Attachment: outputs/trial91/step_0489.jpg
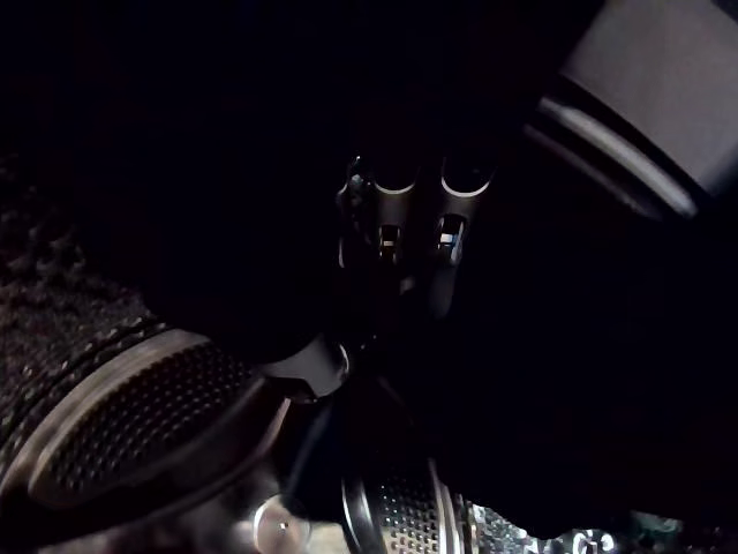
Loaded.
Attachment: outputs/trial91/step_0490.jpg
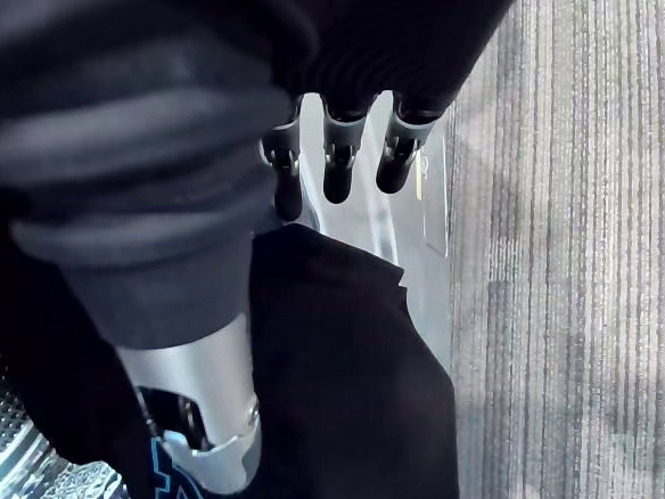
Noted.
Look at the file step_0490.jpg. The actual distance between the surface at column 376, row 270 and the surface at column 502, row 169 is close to 325 millimeters.
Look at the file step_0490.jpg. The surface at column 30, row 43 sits 38 millimeters from the camera.
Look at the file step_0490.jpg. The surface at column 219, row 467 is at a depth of 82 millimeters.
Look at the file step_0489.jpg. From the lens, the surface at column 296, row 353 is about 124 millimeters away.
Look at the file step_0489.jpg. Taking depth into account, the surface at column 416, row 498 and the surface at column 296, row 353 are 394 millimeters apart.
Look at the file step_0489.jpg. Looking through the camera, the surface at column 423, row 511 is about 431 millimeters away.
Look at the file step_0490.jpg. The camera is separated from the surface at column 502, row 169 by 425 millimeters.
